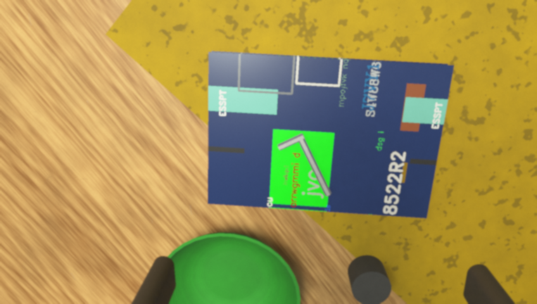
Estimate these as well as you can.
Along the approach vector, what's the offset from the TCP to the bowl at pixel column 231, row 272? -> 253 mm.
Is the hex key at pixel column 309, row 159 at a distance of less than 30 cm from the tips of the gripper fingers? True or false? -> True.
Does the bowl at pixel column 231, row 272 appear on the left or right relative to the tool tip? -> Left.
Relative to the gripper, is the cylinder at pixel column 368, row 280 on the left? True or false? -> False.
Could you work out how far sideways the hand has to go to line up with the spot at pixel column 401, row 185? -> Right 95 mm.
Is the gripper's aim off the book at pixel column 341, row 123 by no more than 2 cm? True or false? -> False.
